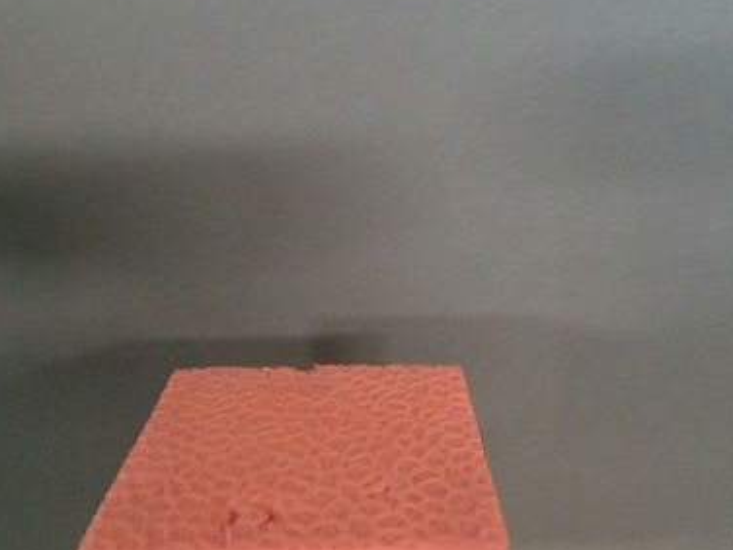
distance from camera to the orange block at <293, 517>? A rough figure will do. 11cm
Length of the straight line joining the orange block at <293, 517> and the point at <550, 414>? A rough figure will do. 12cm
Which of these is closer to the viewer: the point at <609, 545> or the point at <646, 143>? the point at <646, 143>
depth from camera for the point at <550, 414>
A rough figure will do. 21cm
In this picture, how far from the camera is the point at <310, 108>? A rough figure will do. 19cm
